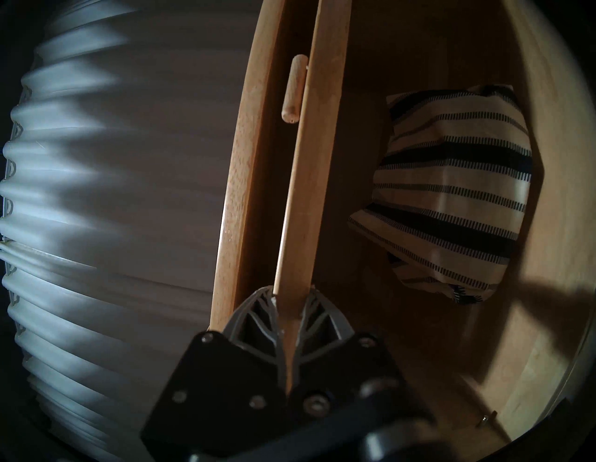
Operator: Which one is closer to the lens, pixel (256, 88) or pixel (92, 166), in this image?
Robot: pixel (256, 88)
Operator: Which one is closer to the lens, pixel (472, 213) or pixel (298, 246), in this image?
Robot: pixel (298, 246)
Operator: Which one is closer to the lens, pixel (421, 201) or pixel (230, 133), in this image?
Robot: pixel (421, 201)
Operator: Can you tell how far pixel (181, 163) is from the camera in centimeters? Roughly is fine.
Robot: 92
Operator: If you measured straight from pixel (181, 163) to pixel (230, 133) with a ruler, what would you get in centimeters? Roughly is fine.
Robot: 25
